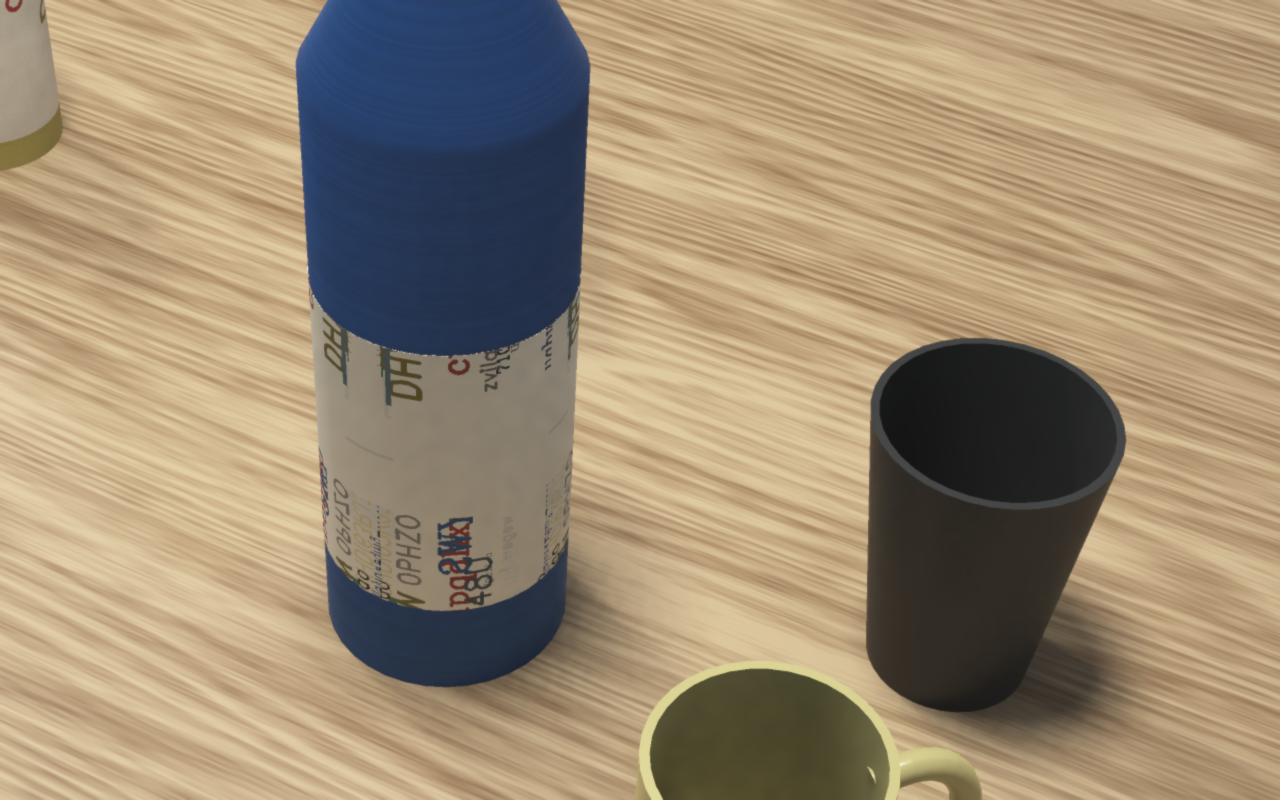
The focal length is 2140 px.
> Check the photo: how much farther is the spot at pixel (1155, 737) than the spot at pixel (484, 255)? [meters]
My estimate is 0.13m.
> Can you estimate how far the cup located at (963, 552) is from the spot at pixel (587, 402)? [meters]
Straight line: 0.23m.
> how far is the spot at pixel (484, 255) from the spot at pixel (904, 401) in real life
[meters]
The distance is about 0.18m.
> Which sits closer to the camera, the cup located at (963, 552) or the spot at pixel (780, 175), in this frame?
It's the cup located at (963, 552).
